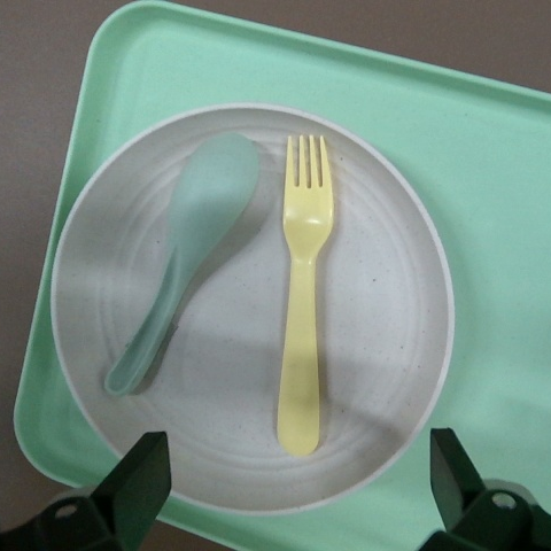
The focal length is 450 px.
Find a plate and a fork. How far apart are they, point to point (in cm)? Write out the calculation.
Plate: at (385, 344), depth ≈ 22.8 cm
Fork: at (303, 310), depth ≈ 22.4 cm
Gap across the image ≈ 4.5 cm
Depth gap = 22.8 - 22.4 = 0.4 cm
Total distance = √(gap across the image² + depth gap²) = √(4.5² + 0.4²) = 4.5 cm
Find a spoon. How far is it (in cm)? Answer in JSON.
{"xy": [184, 258], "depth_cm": 21.9}
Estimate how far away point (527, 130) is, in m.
0.212
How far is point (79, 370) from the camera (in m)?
0.232
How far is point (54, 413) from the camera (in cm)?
25.9
